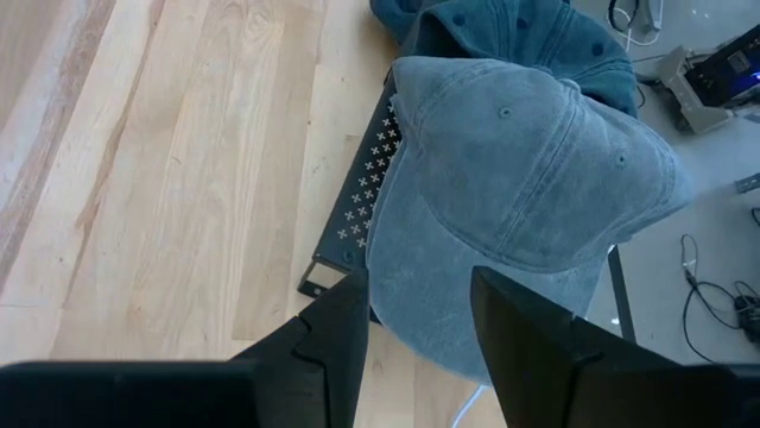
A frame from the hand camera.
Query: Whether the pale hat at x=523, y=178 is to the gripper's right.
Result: Yes.
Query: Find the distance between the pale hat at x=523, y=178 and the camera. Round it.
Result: About 9 inches.
